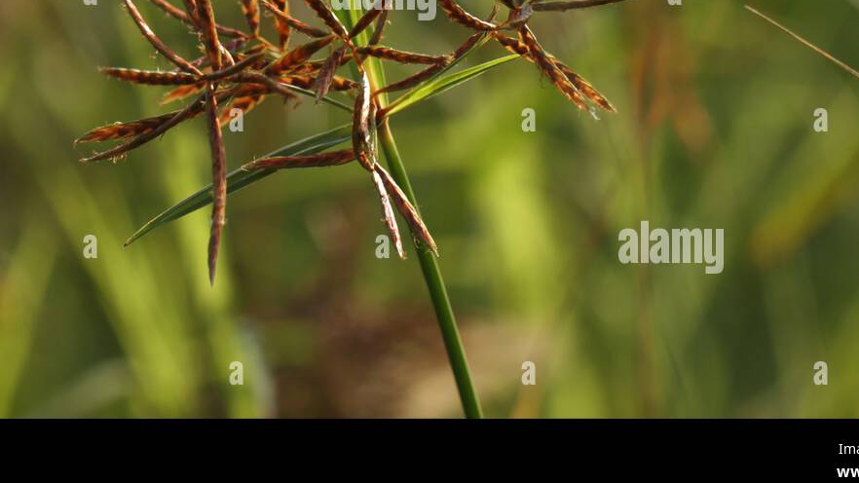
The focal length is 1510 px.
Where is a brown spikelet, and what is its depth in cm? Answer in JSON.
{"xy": [217, 179], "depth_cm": 14.5}
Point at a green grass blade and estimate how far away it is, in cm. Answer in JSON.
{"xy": [243, 177], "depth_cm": 15.9}
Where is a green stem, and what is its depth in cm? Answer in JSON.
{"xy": [434, 286], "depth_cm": 15.8}
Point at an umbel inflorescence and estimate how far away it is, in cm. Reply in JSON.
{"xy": [332, 55], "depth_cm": 14.9}
